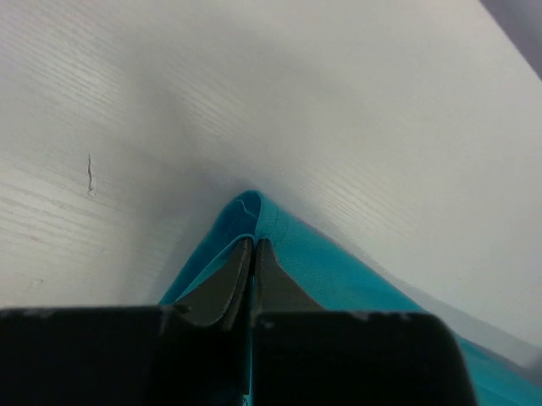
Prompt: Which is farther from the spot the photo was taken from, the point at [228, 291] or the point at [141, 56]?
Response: The point at [141, 56]

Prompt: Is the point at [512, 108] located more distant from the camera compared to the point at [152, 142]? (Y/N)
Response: Y

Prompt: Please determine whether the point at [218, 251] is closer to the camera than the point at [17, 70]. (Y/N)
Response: N

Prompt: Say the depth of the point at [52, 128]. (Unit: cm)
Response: 14.3 centimeters

